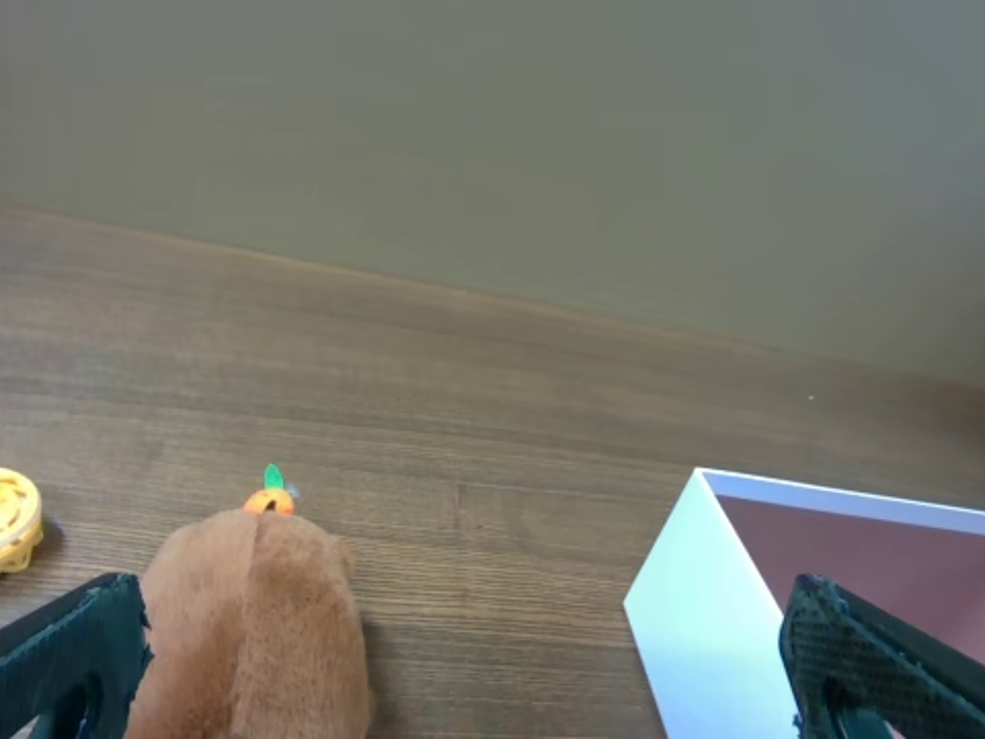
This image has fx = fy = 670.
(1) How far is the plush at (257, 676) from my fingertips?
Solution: approx 114 mm
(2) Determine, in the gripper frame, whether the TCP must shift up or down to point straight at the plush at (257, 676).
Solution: down
